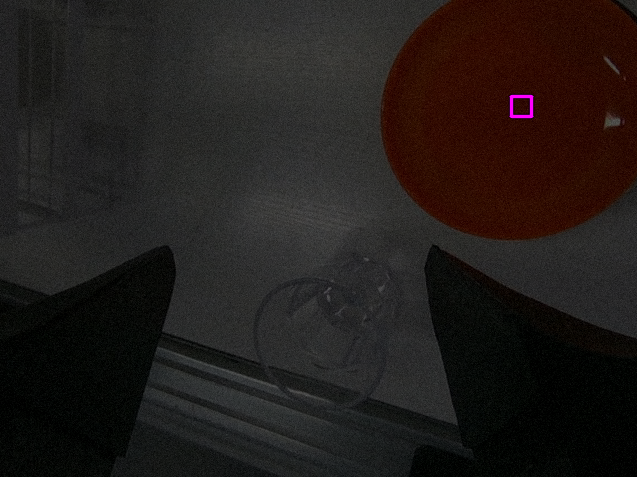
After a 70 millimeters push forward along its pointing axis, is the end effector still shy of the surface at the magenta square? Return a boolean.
True
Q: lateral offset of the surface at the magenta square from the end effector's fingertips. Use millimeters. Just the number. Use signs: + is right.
134
